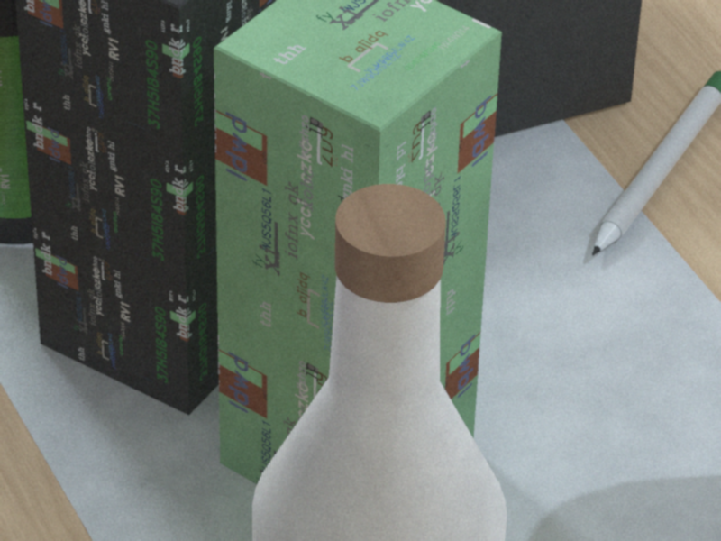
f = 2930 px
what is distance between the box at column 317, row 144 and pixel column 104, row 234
Just about 155 millimeters.

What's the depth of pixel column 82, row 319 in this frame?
I'd estimate 1165 millimeters.

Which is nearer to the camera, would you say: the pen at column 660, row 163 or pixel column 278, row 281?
Pixel column 278, row 281 is nearer the lens.

